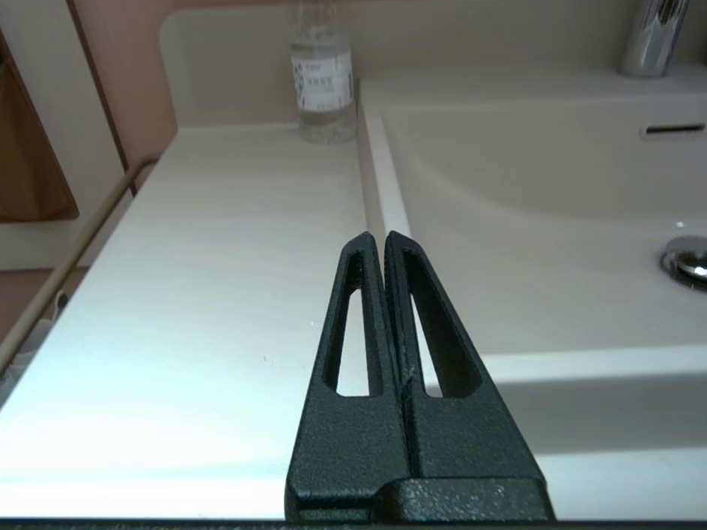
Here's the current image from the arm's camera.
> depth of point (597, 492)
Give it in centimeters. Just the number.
22.7
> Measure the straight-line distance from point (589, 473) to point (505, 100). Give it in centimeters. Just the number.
36.3
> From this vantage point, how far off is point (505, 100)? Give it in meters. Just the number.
0.483
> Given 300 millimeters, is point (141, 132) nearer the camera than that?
No
